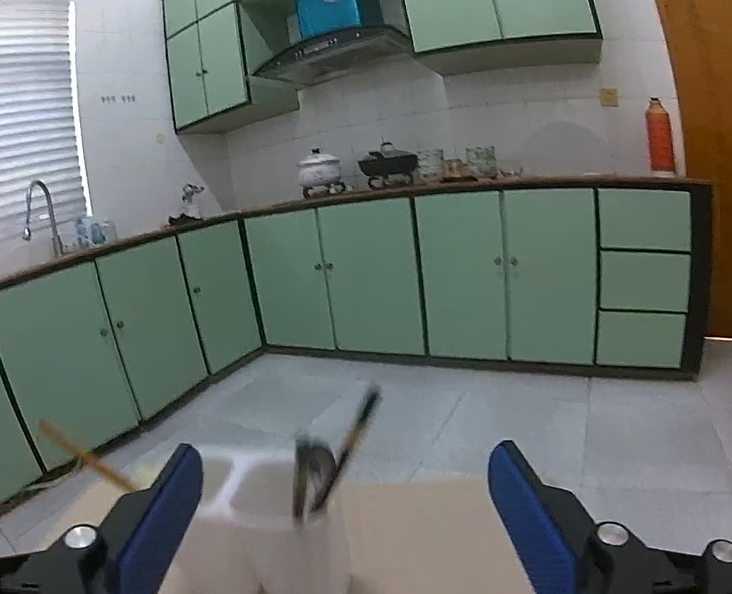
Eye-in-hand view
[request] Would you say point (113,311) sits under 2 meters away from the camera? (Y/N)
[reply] Y
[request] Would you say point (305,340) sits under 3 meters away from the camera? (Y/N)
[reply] Y
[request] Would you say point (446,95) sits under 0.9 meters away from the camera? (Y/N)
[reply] N
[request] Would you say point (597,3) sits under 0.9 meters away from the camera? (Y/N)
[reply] N
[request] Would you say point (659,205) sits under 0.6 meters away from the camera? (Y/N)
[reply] N
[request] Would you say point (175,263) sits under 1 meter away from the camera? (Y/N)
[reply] N
